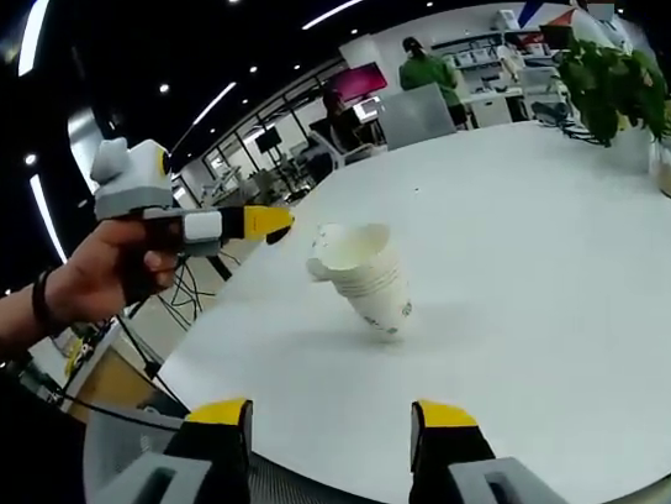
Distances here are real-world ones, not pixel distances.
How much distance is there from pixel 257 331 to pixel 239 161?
549.9 centimetres

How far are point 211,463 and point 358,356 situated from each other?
243 mm

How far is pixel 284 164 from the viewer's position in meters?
4.854

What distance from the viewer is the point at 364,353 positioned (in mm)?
278

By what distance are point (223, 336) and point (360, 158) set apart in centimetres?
199.7

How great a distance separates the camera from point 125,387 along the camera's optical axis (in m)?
1.129

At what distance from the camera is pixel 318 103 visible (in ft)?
14.527

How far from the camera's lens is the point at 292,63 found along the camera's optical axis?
369.5 centimetres

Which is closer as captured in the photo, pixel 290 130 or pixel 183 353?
pixel 183 353

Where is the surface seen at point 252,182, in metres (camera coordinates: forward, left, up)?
(5.075, 1.714, 1.473)

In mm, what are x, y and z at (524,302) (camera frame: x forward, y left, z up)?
(224, -207, -49)

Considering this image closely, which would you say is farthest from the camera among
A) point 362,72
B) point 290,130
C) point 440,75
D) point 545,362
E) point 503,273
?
point 290,130

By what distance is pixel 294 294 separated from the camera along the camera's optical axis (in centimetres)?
45.8

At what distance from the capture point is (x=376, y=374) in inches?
9.68

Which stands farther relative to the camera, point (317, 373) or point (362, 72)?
point (362, 72)

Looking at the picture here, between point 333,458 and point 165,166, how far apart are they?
0.312 m

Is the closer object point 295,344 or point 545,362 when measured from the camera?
point 545,362

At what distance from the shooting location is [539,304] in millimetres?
210

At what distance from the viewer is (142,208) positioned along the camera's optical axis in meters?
0.170

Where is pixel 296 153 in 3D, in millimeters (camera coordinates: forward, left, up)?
(4604, 717, 1855)

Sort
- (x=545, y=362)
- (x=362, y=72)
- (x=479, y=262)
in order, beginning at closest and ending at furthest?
(x=545, y=362)
(x=479, y=262)
(x=362, y=72)

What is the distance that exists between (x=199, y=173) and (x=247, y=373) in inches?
233.12

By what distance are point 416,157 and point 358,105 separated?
2179mm
